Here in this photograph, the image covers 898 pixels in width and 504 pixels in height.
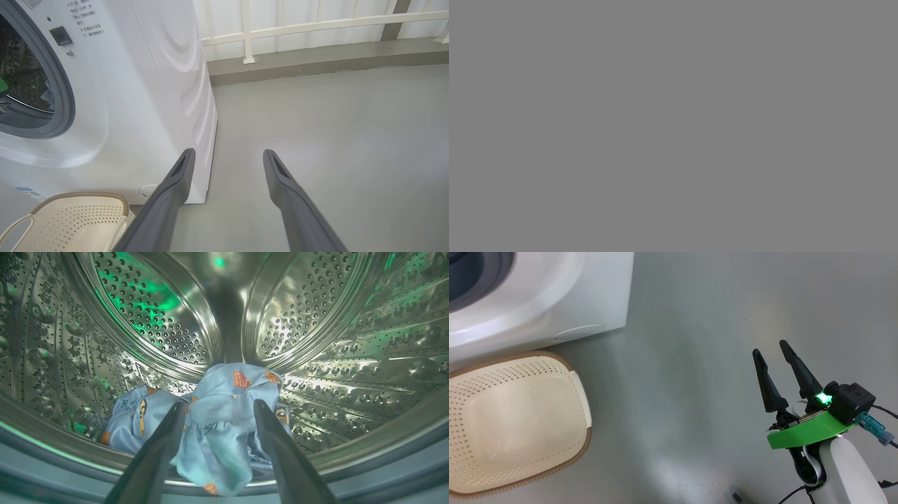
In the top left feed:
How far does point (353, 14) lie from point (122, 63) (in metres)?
1.020

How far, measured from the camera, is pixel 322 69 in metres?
0.830

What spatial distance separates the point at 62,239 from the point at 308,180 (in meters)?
0.640

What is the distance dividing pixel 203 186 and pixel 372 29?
3.788ft

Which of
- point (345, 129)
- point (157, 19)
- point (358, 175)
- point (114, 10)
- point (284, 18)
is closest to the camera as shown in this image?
point (114, 10)

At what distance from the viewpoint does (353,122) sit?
0.569 m

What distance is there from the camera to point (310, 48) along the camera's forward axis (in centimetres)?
94.4

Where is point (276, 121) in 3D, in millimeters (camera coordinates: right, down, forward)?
(190, -14, 635)

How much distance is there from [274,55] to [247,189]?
78.2 centimetres

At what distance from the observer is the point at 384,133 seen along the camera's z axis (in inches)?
20.12

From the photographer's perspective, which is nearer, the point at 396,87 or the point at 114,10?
the point at 114,10

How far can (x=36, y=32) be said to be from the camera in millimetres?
197

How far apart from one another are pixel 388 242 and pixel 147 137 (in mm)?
489

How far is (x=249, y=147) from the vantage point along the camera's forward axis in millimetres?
562

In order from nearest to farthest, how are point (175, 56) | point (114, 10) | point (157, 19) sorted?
point (114, 10) < point (157, 19) < point (175, 56)

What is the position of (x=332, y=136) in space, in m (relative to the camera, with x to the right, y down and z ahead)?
(0.339, 0.035, 0.539)

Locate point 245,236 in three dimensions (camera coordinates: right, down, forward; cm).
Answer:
(4.6, 24.2, 37.1)

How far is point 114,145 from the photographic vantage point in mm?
291

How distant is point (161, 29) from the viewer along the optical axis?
0.265 m

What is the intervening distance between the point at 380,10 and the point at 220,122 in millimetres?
928

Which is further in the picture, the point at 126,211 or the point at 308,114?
the point at 308,114

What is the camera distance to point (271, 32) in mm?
816
